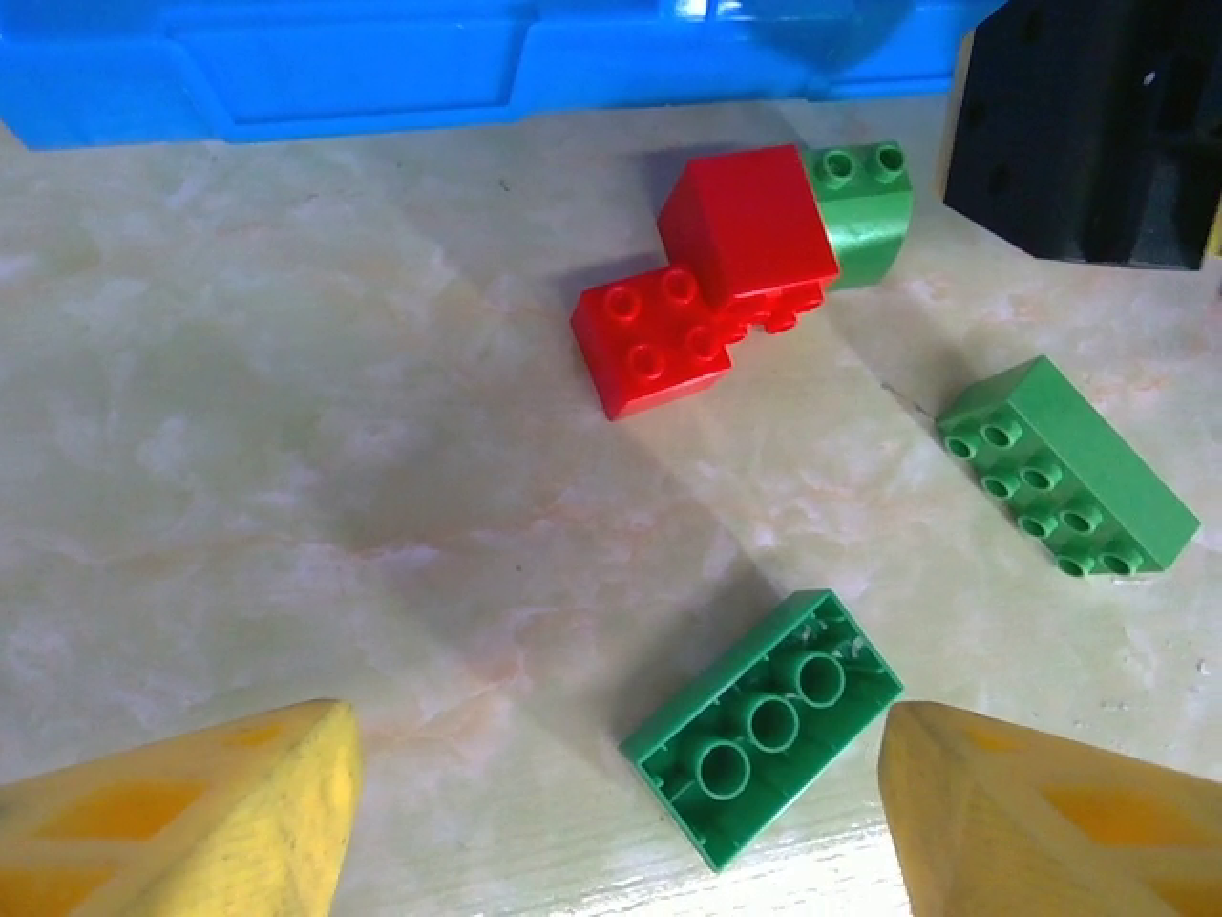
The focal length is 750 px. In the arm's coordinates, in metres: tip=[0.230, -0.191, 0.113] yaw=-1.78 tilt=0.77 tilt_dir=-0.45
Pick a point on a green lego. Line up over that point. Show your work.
Green lego: at (736, 746)
Spot straight below the gripper: (531, 663)
Gap right in the picture ≈ 0.047 m
Gap up in the picture ≈ -0.018 m
Picture right, in the arm's axes = (cos(yaw), sin(yaw)) = (cos(-1.78), sin(-1.78)) = (-0.208, -0.978)
Picture up, in the arm's axes = (-sin(yaw), cos(yaw)) = (0.978, -0.208)
Move = gap right × picture right + gap up × picture up = 0.047 × (-0.208, -0.978) + (-0.018) × (0.978, -0.208) = (-0.027, -0.042) m
Target = tip + move = (0.230, -0.191) + (-0.027, -0.042) = (0.203, -0.233) m
Length of the move = √((-0.027)² + (-0.042)²) = 0.050 m
Lined up before moving (within 0.02 m)? 0.050 ≥ 0.02, so no
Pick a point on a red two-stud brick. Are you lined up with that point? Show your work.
Red two-stud brick: at (652, 342)
Spot straight below the gripper: (531, 663)
Gap right in the picture ≈ 0.025 m
Gap up in the picture ≈ 0.079 m
Picture right, in the arm's axes = (cos(yaw), sin(yaw)) = (cos(-1.78), sin(-1.78)) = (-0.208, -0.978)
Picture up, in the arm's axes = (-sin(yaw), cos(yaw)) = (0.978, -0.208)
Move = gap right × picture right + gap up × picture up = 0.025 × (-0.208, -0.978) + 0.079 × (0.978, -0.208) = (0.072, -0.041) m
Target = tip + move = (0.230, -0.191) + (0.072, -0.041) = (0.302, -0.232) m
Length of the move = √(0.072² + (-0.041)²) = 0.083 m
Lined up (within 0.02 m)? 0.083 ≥ 0.02, so no
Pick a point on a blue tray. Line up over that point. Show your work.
Blue tray: at (96, 71)
Spot straight below the gripper: (531, 663)
Gap right in the picture ≈ -0.098 m
Gap up in the picture ≈ 0.116 m
Picture right, in the arm's axes = (cos(yaw), sin(yaw)) = (cos(-1.78), sin(-1.78)) = (-0.208, -0.978)
Picture up, in the arm's axes = (-sin(yaw), cos(yaw)) = (0.978, -0.208)
Move = gap right × picture right + gap up × picture up = -0.098 × (-0.208, -0.978) + 0.116 × (0.978, -0.208) = (0.134, 0.072) m
Target = tip + move = (0.230, -0.191) + (0.134, 0.072) = (0.364, -0.119) m
Length of the move = √(0.134² + 0.072²) = 0.152 m
Lined up before moving (within 0.02 m)? 0.152 ≥ 0.02, so no
